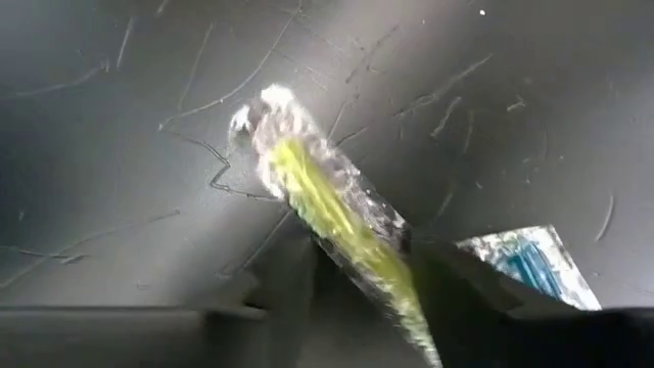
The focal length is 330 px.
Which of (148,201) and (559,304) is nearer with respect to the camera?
(559,304)

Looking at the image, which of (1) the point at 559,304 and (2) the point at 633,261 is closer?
(1) the point at 559,304

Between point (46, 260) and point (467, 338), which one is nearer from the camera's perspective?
point (467, 338)

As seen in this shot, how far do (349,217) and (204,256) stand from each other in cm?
4.1

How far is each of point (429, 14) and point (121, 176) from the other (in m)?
0.095

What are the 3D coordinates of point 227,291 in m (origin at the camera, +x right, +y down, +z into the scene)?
(-0.020, 0.020, 0.064)

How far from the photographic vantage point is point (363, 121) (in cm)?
8.8

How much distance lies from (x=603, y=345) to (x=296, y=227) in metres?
0.064

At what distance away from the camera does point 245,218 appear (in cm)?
8.8

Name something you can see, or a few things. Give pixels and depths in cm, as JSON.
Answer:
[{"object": "green stick packet", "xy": [337, 221], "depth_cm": 8.6}]

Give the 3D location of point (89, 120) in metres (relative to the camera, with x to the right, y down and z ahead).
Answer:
(-0.066, -0.018, 0.090)

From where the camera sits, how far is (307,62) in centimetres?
8.9

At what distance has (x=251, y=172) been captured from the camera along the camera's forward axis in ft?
0.288

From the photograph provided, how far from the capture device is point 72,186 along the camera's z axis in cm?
9.0

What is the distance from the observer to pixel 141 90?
0.090 meters

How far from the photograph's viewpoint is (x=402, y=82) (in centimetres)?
8.9

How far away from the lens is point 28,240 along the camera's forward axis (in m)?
0.090
